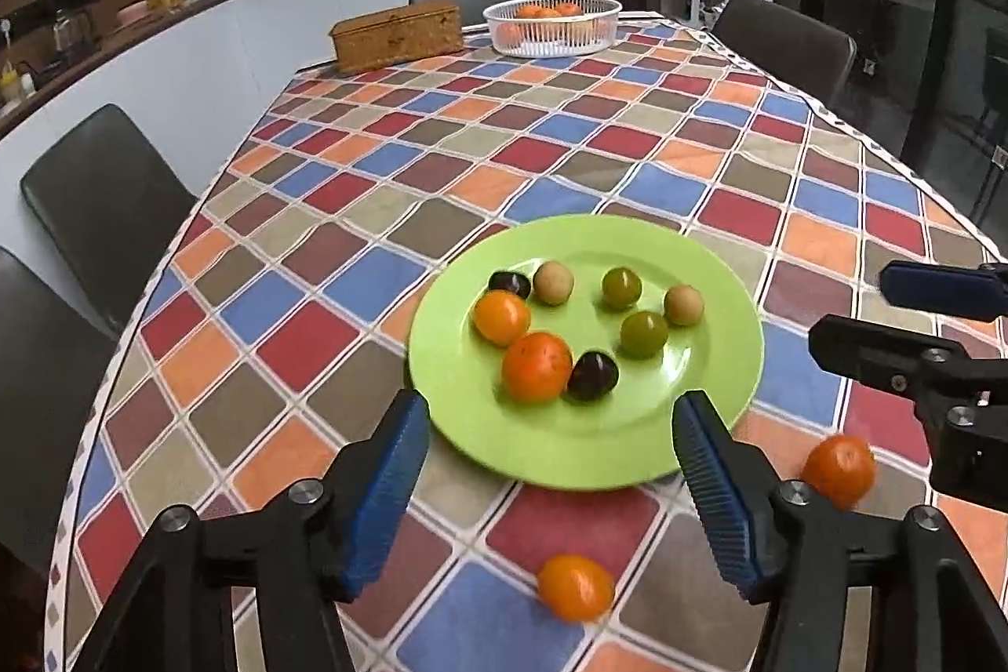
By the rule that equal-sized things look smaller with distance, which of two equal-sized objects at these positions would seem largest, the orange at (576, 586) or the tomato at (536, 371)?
the orange
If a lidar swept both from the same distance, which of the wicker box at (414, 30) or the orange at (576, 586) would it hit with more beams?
the wicker box
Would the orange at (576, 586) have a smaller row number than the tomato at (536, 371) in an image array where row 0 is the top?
no
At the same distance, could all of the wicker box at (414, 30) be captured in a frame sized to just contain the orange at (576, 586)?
no
